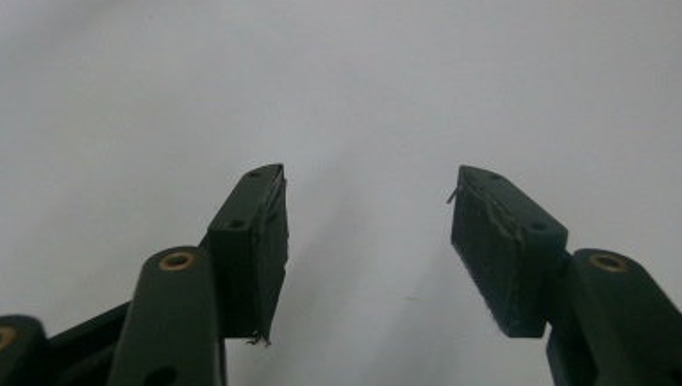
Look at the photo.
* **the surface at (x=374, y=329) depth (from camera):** 142 millimetres
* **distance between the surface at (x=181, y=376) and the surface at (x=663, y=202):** 220 millimetres
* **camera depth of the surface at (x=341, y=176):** 164 millimetres
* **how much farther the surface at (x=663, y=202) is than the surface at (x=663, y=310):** 121 millimetres
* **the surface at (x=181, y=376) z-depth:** 51 millimetres
